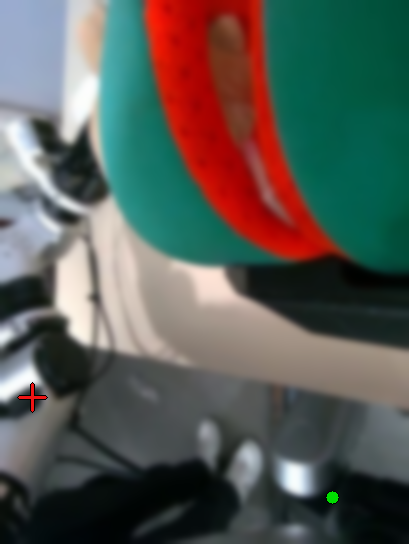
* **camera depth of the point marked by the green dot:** 12.3 inches
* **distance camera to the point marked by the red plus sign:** 10.8 inches
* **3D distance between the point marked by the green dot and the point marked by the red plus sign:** 11.3 inches
